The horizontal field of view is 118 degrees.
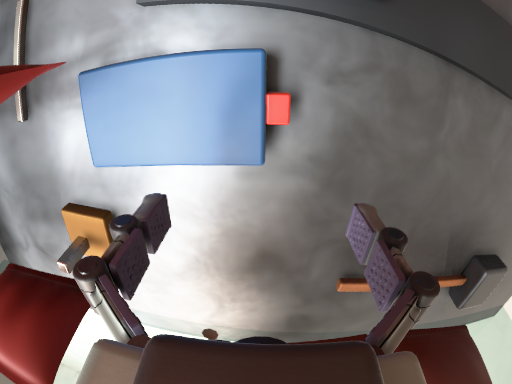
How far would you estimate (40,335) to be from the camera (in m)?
0.15

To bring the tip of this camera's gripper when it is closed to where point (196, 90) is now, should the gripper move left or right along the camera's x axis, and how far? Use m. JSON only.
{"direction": "left", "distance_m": 0.045}

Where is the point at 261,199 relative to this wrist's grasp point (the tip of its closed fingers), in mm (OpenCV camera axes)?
(3, -6, 100)

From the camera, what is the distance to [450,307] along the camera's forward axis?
34.2 centimetres

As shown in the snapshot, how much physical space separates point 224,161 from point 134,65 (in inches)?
4.13

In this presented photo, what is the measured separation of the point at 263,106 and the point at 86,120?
0.502ft

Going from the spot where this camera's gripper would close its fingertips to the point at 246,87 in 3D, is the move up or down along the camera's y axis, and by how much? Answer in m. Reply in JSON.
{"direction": "up", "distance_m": 0.087}

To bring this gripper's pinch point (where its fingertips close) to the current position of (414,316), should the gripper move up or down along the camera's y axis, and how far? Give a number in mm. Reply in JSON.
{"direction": "down", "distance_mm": 33}

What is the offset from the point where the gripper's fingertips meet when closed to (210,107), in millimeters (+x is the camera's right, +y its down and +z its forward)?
(-35, -75, 32)

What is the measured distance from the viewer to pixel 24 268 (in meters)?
0.25

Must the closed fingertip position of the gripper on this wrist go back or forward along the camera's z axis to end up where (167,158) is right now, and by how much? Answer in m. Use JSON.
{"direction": "forward", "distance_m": 0.051}

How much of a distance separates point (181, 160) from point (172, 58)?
8.0cm

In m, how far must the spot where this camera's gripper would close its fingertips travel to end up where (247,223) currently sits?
0.12

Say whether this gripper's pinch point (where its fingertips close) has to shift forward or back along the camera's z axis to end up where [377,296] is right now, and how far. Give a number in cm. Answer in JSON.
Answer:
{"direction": "back", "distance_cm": 4.5}

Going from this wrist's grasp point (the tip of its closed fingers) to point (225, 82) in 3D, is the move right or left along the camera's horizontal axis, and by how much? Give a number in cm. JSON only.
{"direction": "left", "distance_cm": 2.4}

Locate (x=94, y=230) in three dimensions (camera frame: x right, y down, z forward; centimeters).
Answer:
(-18.7, 4.5, 24.3)

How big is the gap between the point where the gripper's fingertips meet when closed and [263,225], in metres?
0.12

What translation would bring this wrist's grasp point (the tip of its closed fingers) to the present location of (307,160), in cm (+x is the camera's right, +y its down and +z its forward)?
(4.4, -4.2, 7.9)

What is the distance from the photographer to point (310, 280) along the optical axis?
29.2 centimetres

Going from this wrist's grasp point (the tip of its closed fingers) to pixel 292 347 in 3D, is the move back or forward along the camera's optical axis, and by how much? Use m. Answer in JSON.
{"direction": "back", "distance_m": 0.112}
